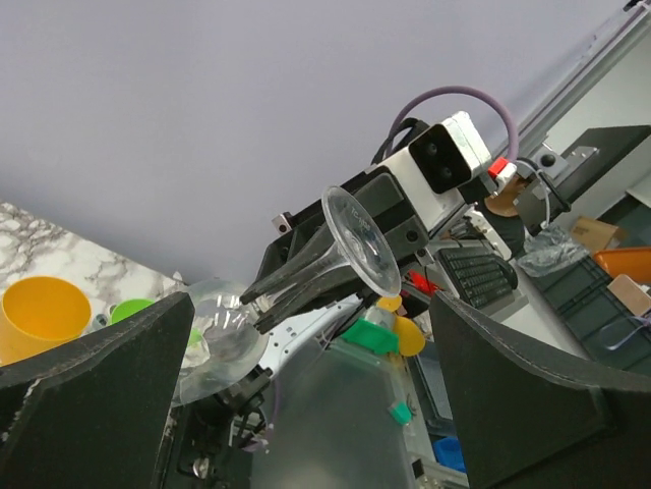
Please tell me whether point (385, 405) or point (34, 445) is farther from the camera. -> Point (385, 405)
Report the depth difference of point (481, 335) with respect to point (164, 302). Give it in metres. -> -0.031 meters
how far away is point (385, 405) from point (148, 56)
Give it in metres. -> 0.835 meters
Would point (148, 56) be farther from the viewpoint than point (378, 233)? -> Yes
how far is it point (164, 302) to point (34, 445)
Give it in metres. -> 0.064 meters
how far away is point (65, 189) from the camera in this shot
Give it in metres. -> 0.708 meters
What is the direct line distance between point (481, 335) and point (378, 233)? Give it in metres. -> 0.143 meters
